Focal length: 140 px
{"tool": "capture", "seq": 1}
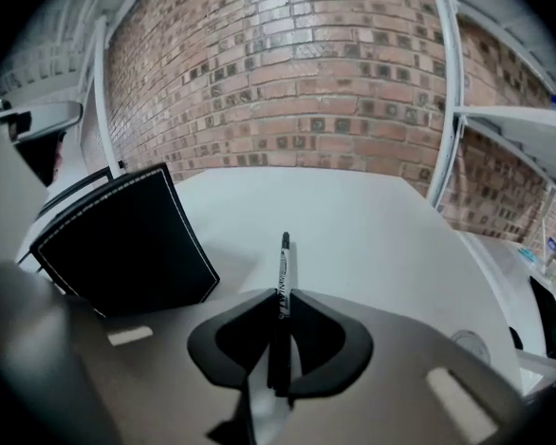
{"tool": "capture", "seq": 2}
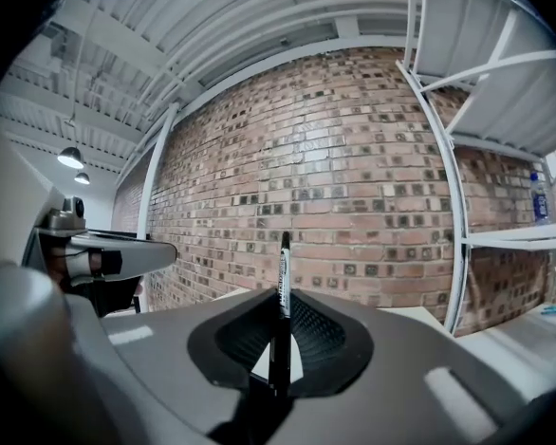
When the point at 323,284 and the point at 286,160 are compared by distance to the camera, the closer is the point at 323,284.
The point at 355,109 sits 538 mm from the camera.
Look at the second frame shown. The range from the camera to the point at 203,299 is 809 mm.
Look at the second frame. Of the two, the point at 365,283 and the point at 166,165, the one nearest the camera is the point at 365,283.
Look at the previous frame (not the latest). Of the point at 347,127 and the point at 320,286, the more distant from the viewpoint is the point at 347,127.
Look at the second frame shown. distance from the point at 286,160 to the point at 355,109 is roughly 448 mm
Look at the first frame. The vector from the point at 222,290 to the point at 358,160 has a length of 508 mm.
